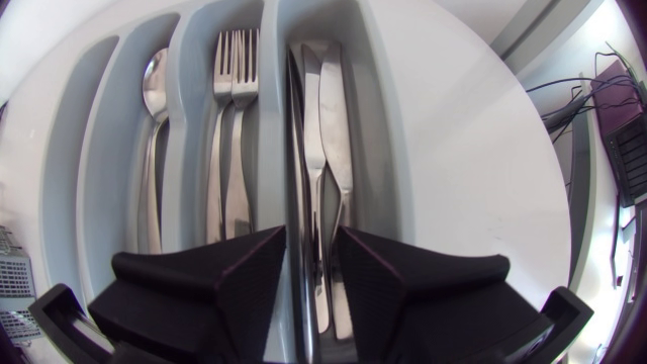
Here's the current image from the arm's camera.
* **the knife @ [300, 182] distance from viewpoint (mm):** 144
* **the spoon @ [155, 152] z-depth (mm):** 142
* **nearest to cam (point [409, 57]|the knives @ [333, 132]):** knives @ [333, 132]
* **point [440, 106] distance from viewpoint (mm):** 174
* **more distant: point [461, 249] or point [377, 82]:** point [461, 249]
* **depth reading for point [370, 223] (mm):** 127
